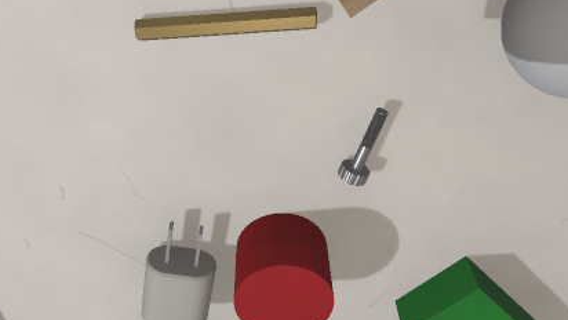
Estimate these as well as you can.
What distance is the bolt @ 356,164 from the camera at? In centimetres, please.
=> about 25.2 cm
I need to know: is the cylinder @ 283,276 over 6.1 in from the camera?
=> yes
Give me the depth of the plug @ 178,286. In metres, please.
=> about 0.268 m
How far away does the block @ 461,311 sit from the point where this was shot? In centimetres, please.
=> about 27.9 cm
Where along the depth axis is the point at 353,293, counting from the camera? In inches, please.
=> about 11.8 in
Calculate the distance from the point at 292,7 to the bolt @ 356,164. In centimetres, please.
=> about 6.7 cm
